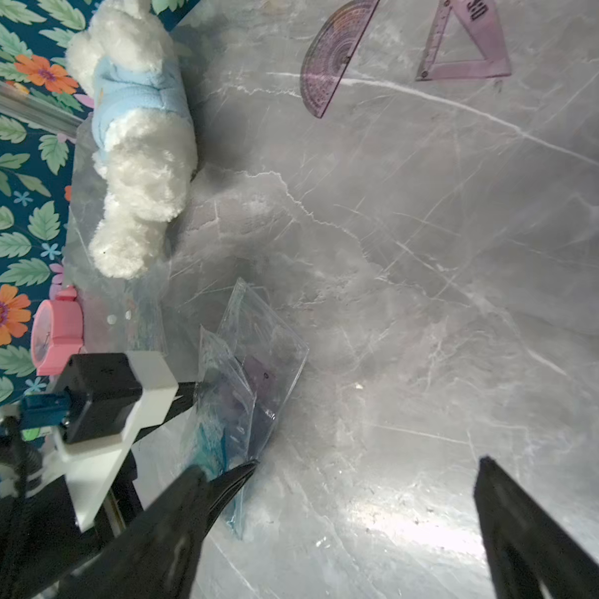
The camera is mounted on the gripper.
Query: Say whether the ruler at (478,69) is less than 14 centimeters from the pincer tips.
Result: No
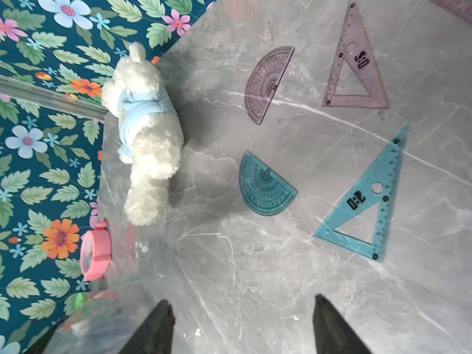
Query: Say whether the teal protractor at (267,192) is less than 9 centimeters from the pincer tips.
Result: No
